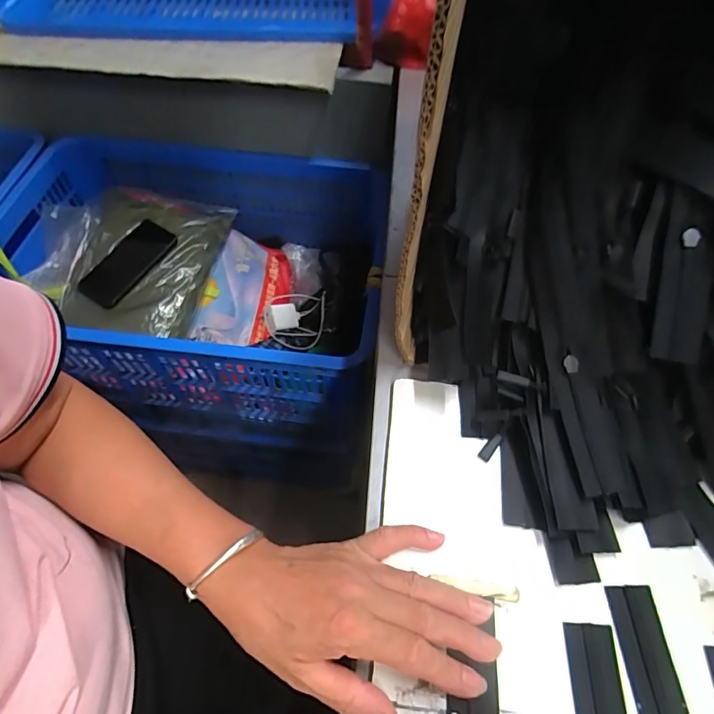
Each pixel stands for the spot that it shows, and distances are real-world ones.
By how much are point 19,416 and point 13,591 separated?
0.111 meters

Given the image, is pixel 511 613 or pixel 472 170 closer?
pixel 511 613

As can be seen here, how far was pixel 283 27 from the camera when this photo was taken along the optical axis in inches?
26.94

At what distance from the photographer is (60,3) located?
27.93 inches

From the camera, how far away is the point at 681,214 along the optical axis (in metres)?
0.306

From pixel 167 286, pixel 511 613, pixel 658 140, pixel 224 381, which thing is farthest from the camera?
pixel 167 286

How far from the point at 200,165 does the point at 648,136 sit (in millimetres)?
705

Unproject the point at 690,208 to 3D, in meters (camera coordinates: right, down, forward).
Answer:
(0.229, -0.102, 0.303)

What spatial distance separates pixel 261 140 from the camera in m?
0.741

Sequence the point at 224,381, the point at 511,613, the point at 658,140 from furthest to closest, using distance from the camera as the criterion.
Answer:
the point at 224,381
the point at 658,140
the point at 511,613

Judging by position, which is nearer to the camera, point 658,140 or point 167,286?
point 658,140

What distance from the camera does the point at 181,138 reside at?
2.523 feet

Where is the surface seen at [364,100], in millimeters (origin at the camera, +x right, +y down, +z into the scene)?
(11, -371, 640)

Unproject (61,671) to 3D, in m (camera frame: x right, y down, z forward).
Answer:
(-0.160, 0.170, 0.239)

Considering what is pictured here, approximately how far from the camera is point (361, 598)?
0.873 ft

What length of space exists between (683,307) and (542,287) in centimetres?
9.2

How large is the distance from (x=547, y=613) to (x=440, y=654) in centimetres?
8.0

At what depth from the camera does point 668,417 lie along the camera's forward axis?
1.112 ft

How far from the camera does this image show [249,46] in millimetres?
670

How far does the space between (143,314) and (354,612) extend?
61.7 centimetres

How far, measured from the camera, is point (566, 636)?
0.282 meters

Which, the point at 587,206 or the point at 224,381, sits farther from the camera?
the point at 224,381

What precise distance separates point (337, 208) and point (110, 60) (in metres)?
0.405
